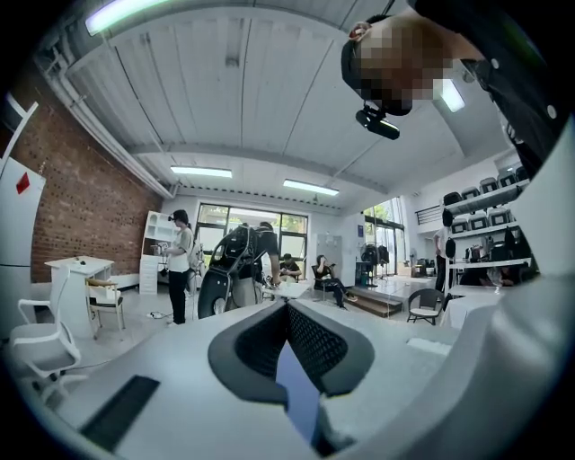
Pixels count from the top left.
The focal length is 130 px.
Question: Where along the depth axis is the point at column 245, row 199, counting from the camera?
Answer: 3.988 m.

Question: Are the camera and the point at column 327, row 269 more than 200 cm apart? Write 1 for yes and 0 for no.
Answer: 1

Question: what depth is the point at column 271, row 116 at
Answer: 1.507 m.

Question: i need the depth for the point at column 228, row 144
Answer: 2.005 m.

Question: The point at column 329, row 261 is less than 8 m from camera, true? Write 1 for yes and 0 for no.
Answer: 1

